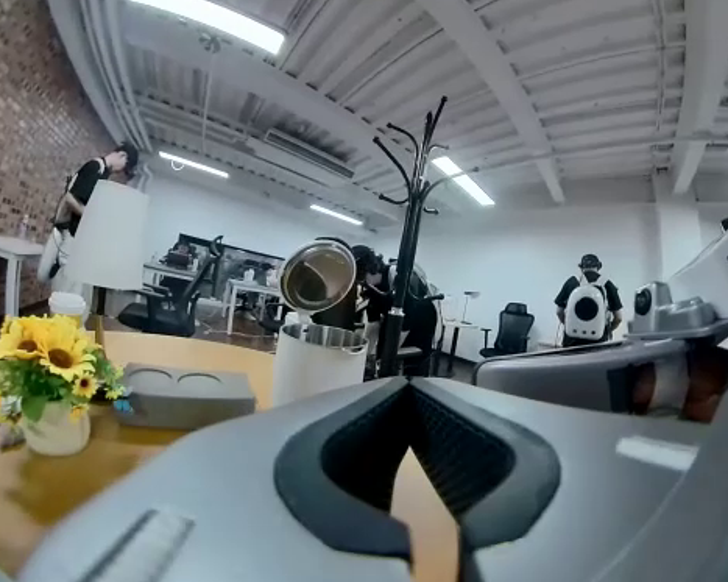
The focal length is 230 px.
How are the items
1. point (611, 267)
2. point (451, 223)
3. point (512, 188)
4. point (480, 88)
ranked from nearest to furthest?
1. point (480, 88)
2. point (611, 267)
3. point (512, 188)
4. point (451, 223)

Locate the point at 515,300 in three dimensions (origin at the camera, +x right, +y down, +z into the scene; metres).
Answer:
(2.237, 0.189, 3.073)

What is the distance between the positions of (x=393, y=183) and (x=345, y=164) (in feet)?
3.139

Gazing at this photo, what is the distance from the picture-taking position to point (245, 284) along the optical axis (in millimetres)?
3475

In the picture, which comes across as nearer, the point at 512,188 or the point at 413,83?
the point at 413,83

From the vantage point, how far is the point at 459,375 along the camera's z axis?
303.3 centimetres

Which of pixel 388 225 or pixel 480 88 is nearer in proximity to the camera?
pixel 480 88

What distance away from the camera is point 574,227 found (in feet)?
7.870

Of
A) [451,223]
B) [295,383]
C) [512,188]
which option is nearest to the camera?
[295,383]

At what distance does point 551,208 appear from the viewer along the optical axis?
2.647 metres

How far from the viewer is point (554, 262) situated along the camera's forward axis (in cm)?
263.8

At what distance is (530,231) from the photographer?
2.915m

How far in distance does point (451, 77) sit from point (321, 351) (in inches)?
95.37

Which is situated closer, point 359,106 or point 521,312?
point 359,106

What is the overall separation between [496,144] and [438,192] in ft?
4.409

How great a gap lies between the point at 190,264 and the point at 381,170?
348.2 cm

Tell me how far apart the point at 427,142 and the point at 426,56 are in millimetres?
1531

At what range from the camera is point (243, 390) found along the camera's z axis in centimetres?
44.2

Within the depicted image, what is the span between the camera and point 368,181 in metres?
4.190

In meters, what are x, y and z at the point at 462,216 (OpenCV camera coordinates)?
(1.762, -1.349, 3.854)

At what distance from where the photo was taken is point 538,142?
1.713m

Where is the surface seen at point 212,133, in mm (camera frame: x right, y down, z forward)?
(-2247, -2130, 2702)

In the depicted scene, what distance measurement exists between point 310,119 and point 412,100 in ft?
3.715
